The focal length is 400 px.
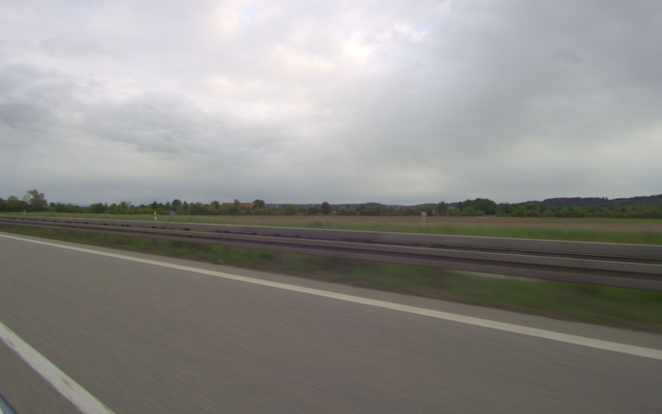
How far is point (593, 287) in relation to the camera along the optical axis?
20.6 ft

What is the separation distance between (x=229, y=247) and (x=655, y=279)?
8.22 m

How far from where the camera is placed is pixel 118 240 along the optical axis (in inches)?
634

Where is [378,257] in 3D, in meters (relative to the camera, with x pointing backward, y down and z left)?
(-7.42, 0.89, -0.85)

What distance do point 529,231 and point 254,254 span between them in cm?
1671

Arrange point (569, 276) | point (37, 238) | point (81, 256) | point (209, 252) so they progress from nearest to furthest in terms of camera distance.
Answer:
point (569, 276), point (209, 252), point (81, 256), point (37, 238)

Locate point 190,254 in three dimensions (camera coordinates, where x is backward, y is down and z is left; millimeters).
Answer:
(-11396, 1330, 4053)

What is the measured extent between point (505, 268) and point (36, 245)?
16929mm

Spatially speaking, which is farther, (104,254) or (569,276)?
(104,254)

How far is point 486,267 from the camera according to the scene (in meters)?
6.20

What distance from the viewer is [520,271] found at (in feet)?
19.5

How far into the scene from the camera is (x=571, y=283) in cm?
574

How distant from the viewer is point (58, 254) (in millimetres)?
12121

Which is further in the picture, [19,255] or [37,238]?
[37,238]

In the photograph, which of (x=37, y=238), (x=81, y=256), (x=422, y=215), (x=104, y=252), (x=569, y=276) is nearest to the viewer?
(x=569, y=276)

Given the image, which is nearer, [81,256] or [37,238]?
[81,256]

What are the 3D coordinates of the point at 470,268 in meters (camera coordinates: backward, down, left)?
(-6.31, 0.91, -2.13)

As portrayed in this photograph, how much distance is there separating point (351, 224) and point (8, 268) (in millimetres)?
20876

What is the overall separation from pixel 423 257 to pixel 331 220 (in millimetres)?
24239

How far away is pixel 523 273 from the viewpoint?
19.4ft

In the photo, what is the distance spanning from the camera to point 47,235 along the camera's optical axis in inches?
792

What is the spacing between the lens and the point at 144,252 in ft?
40.0

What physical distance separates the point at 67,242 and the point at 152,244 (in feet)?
18.9
